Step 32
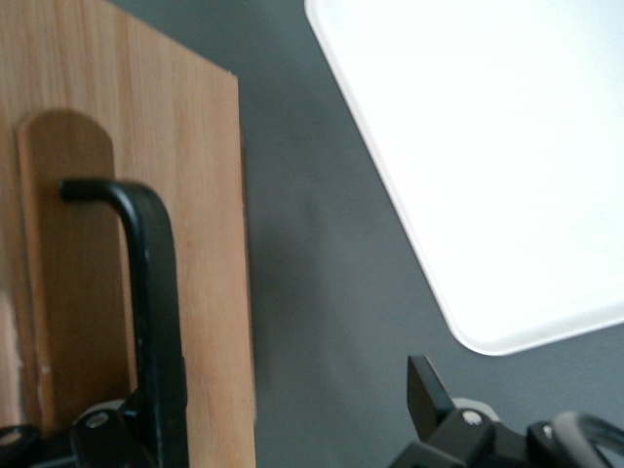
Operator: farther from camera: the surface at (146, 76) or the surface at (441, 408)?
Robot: the surface at (146, 76)
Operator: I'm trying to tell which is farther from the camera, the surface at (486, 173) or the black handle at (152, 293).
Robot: the surface at (486, 173)
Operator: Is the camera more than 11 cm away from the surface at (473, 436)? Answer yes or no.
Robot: no
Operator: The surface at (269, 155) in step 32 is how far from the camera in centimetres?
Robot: 39.3 cm
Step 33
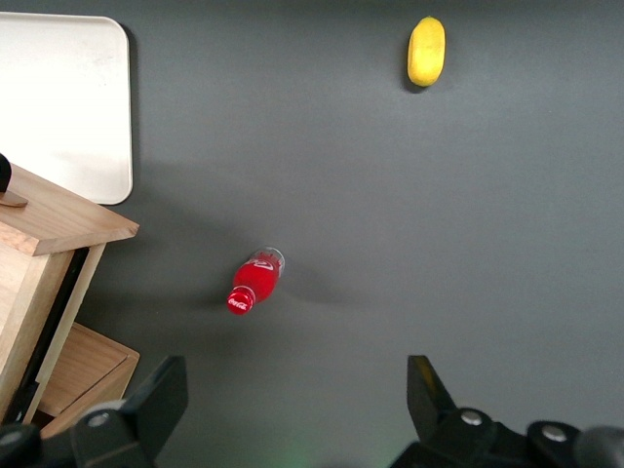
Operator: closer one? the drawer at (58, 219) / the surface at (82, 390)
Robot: the drawer at (58, 219)
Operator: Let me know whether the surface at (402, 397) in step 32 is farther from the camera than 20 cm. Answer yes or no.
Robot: yes
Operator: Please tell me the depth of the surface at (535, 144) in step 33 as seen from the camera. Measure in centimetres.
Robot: 55.6 cm
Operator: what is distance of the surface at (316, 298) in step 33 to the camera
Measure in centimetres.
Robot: 60.0 cm
